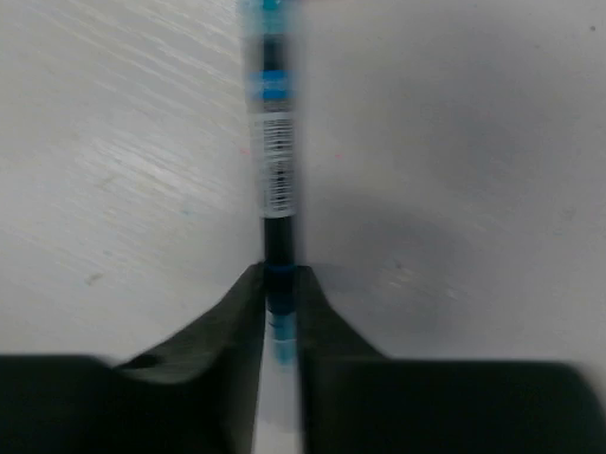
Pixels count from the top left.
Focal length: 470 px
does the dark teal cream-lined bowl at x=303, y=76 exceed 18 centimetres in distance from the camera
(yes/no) Not in frame.
